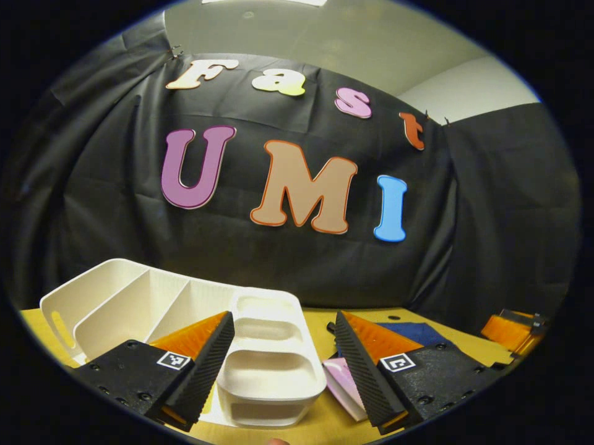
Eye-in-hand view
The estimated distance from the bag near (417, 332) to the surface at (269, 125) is 88.2 cm.
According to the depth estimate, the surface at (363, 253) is 71.2 cm from the camera.
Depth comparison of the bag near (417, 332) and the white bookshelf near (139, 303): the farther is the bag.
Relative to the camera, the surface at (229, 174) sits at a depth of 56.9 cm.
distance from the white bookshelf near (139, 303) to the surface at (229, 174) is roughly 47.5 cm
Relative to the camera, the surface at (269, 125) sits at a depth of 59.0 cm.
